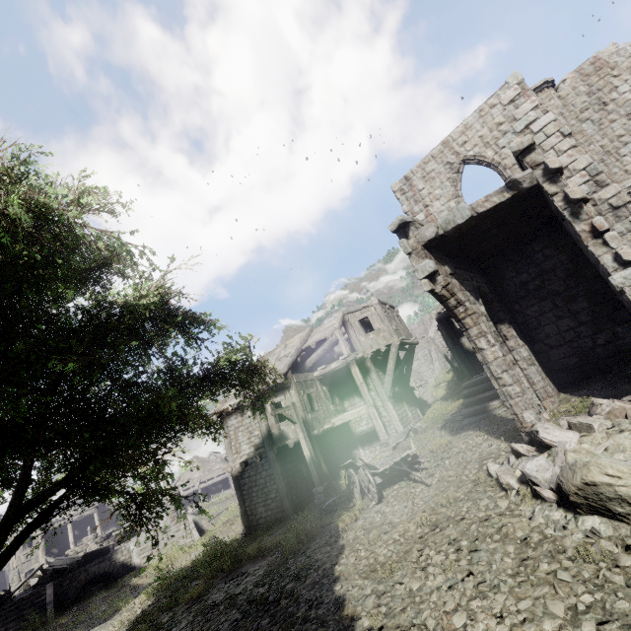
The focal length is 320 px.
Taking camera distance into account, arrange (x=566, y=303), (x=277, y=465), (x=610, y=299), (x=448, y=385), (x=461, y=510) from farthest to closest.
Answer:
(x=448, y=385), (x=277, y=465), (x=566, y=303), (x=610, y=299), (x=461, y=510)

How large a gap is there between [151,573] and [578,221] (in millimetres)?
25797

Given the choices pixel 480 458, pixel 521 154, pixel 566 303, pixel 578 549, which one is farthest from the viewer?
pixel 566 303

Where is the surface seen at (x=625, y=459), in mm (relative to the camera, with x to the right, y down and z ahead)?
(4903, 2284, 4988)

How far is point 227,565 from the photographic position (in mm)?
11820

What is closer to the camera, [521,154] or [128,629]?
[521,154]

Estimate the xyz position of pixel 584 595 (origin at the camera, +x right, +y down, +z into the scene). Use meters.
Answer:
(3.11, 3.25, 3.65)

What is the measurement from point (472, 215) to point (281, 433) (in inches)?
501

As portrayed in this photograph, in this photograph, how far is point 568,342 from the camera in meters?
11.0

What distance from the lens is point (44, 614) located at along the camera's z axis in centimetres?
1714

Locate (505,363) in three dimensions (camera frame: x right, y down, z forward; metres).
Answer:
(4.92, 1.24, 8.17)

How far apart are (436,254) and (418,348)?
3977 cm

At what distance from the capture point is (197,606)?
944 centimetres

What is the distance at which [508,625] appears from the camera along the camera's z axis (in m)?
3.83

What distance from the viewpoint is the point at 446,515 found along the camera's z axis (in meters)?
7.05

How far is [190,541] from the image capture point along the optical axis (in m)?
22.2

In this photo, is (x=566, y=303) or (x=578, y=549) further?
(x=566, y=303)

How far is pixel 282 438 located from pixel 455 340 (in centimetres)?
1529

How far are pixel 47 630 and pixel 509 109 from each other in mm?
31583

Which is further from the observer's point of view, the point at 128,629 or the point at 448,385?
the point at 448,385

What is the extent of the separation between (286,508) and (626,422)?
13.3m

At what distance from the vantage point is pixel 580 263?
35.2 feet

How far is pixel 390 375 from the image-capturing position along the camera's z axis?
18.2 m
